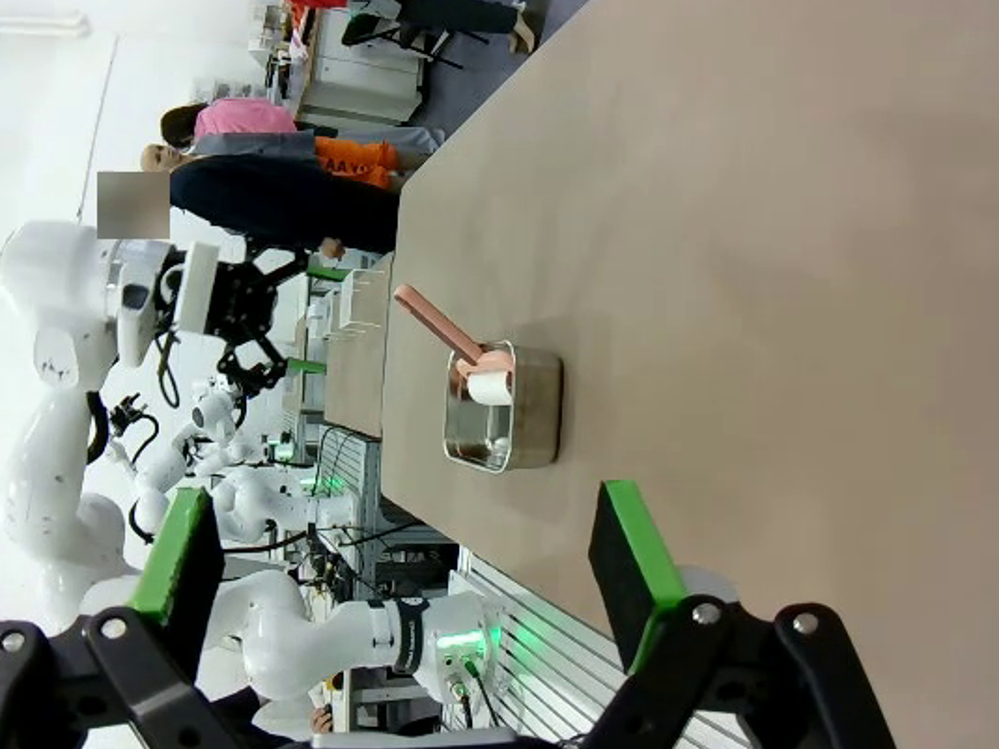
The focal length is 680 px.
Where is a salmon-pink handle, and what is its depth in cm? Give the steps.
Position in the image: (406, 296)
Edges: (397, 287), (478, 358)
Size in pixels = sqrt((478 - 397)^2 + (358 - 287)^2) = 108 px
True size ≈ 10.9 cm
Depth = focal length * true size / size in pixels = 680 * 10.9 / 108 = 68.6 cm
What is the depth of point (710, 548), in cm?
40.9
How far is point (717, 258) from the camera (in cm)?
43.7
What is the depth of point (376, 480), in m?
2.144
